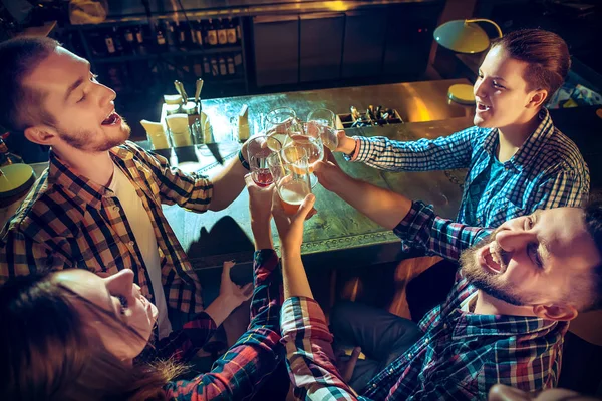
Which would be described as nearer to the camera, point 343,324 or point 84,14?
point 343,324

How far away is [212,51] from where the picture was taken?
5406 millimetres

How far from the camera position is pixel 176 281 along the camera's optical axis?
1940 millimetres

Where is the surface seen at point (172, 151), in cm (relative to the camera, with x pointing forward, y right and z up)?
(252, -88, 33)

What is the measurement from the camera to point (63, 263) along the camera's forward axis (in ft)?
4.82

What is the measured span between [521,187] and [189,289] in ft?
5.89

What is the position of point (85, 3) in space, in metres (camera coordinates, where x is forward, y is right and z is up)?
(4.69, -2.73, 2.50)

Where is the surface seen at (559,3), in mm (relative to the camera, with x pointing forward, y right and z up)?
(5707, 3984, 3040)

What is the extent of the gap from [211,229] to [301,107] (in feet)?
4.96

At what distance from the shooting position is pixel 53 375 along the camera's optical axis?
89 cm

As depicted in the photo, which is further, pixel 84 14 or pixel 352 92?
pixel 84 14

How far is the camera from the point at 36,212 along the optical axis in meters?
1.44

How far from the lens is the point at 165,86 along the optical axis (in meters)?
5.74

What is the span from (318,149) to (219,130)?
4.29 ft

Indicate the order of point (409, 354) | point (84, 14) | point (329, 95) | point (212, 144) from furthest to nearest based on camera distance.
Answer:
point (84, 14) > point (329, 95) > point (212, 144) > point (409, 354)

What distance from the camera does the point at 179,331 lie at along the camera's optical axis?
169 centimetres

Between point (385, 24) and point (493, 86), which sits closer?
point (493, 86)

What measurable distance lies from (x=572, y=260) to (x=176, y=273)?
1724 millimetres

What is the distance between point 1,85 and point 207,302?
147 cm

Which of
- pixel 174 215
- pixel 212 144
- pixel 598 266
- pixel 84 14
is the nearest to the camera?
pixel 598 266

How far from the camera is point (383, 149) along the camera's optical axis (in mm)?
2250

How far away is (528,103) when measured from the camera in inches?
74.4

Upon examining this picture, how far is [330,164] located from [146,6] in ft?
13.6
